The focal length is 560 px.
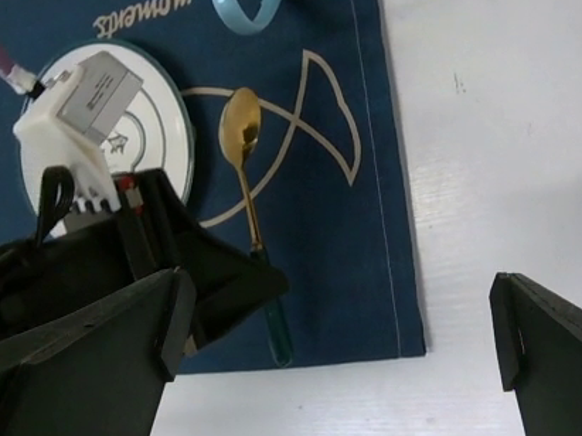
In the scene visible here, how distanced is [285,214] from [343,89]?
0.098 meters

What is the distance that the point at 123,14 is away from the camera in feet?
1.509

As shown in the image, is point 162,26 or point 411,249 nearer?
point 411,249

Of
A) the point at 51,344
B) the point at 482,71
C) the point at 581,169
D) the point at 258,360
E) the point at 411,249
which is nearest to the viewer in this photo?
the point at 51,344

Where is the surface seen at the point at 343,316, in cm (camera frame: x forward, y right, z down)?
(39.3, 3.8, 6.9)

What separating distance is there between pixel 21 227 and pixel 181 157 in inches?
7.49

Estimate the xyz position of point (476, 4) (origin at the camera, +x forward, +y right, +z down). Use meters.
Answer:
(0.337, 0.117, -0.135)

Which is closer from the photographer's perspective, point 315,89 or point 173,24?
point 315,89

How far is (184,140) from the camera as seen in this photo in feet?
1.416

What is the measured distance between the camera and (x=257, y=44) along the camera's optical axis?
408 mm

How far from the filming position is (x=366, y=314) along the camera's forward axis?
15.13 inches

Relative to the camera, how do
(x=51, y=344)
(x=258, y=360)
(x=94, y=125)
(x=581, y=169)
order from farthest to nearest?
(x=258, y=360)
(x=581, y=169)
(x=94, y=125)
(x=51, y=344)

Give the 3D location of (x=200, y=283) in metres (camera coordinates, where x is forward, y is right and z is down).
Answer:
(0.321, -0.050, 0.037)

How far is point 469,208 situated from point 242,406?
0.235m

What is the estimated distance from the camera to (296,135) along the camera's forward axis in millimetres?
400

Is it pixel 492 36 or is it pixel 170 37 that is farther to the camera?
pixel 170 37

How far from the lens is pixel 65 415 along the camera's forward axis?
98 mm

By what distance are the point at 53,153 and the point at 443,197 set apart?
0.745ft

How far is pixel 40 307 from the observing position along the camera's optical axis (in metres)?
0.262

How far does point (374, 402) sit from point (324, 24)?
268 mm

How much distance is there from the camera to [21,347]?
98mm

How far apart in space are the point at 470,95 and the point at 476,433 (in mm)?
224

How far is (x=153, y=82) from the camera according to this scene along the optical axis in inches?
17.44
